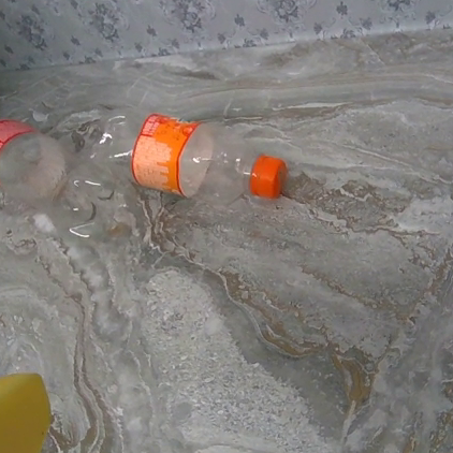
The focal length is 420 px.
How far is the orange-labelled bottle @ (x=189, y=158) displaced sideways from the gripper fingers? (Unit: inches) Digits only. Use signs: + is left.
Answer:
1.7
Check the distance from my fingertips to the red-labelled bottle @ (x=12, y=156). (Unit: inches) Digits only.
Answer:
12.9
